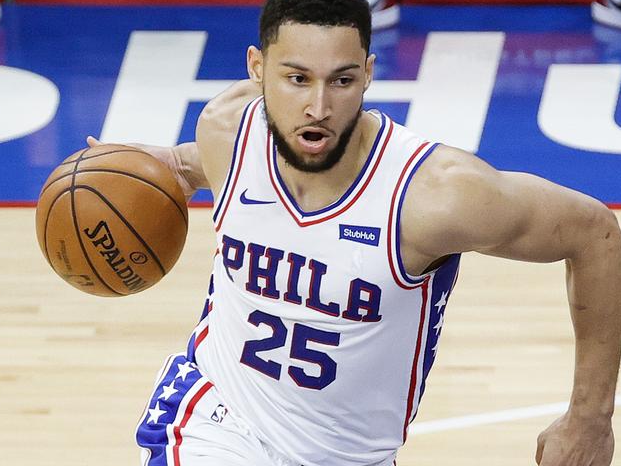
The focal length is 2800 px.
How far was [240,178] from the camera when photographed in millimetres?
7918

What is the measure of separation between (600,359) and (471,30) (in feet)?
37.6

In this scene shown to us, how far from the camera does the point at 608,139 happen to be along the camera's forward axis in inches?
639

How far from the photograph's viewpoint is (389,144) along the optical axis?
759 cm

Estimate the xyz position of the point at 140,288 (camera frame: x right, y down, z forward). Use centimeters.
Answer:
(-53, 17, 880)

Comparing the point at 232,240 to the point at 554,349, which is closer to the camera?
the point at 232,240

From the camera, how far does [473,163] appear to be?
737 centimetres

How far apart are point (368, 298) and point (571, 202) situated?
2.01ft

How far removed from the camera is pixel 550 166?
51.0 ft

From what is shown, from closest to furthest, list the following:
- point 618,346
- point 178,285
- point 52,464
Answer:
point 618,346 < point 52,464 < point 178,285

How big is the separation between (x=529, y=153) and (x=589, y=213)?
8.43 metres

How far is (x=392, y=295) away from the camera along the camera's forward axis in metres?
7.54

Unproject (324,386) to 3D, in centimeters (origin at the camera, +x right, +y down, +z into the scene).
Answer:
(4, 43, 783)

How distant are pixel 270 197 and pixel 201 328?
3.21 feet

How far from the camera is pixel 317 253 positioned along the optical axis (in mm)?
7582

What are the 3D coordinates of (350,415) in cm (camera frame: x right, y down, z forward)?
(11, 52, 801)

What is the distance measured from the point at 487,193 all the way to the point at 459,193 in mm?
82

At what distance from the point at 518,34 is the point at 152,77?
8.54 ft

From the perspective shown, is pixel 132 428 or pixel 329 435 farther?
pixel 132 428

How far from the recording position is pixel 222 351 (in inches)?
326

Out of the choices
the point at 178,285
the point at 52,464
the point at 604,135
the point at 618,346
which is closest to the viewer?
the point at 618,346

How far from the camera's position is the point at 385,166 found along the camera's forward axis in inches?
296

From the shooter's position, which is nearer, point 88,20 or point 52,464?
point 52,464
